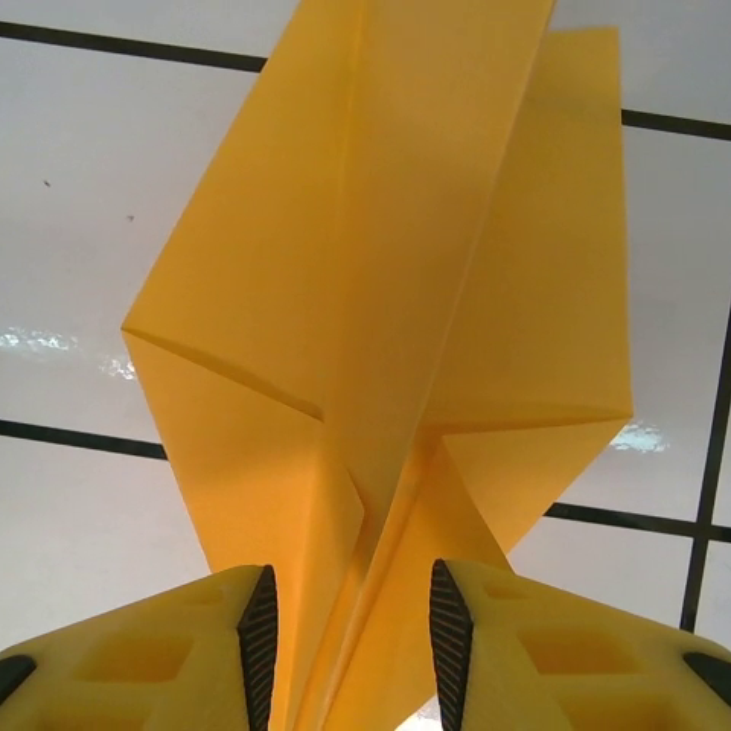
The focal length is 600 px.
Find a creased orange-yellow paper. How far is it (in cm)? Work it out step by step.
Pixel: (376, 320)
Endpoints: (137, 371), (626, 356)
Size in the image = √((626 - 137)² + (371 - 356)²) = 489 px
Real size ≈ 12.3 cm
Depth = focal length × real size / size in the image = 600 × 12.3 / 489 = 15.1 cm
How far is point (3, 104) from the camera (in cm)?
15.1
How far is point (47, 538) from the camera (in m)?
0.15
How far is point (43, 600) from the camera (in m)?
0.15
